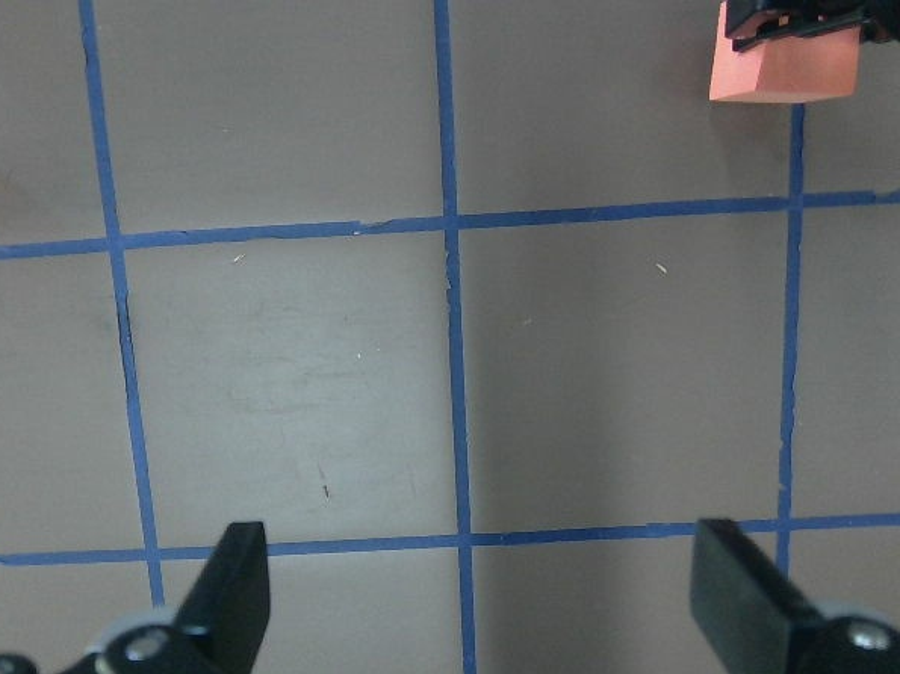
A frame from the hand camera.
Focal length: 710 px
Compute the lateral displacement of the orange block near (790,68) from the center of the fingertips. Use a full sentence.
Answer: With respect to the gripper tips, the lateral displacement of the orange block near (790,68) is 0.194 meters right.
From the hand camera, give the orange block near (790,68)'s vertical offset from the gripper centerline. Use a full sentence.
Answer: Relative to where the jaws point in the wrist view, the orange block near (790,68) is 0.154 meters up.
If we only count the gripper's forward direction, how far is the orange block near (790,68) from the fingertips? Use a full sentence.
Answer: Only counting the approach direction, the orange block near (790,68) is forward of the fingertip plane by 0.297 meters.
